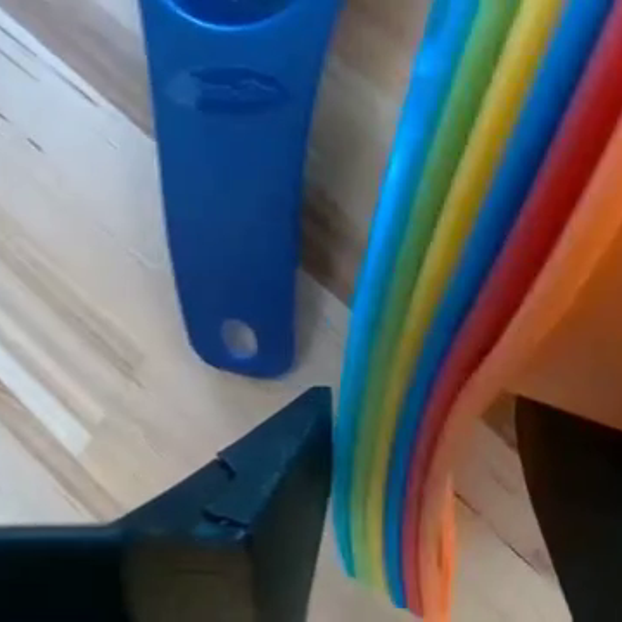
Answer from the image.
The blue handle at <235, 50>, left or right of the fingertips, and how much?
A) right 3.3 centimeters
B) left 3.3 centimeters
B

